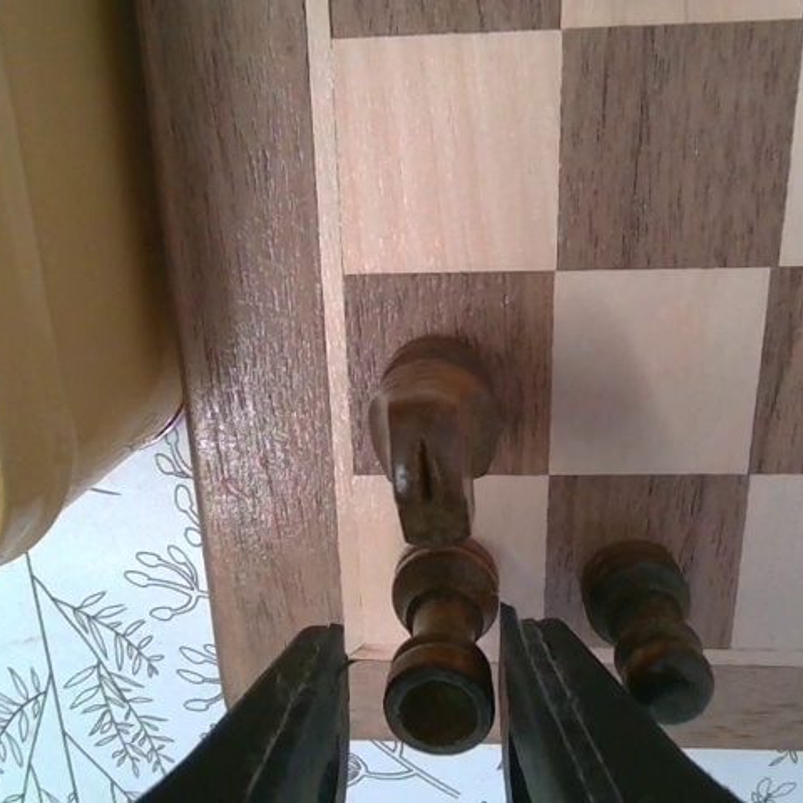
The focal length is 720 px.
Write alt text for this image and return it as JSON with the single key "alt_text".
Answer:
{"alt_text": "Overhead view of a gripper reaching for a dark chess piece at the corner of a wooden board"}
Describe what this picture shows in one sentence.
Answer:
Seen from above, black gripper fingers are positioned around a dark wooden piece at the corner of a wooden chessboard, with two other dark pieces nearby and a tan object at the left.
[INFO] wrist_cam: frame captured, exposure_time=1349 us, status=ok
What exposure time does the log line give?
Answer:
1349 us
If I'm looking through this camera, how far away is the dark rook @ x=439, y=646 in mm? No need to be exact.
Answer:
88 millimeters
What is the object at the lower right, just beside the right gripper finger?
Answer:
a dark wooden pawn
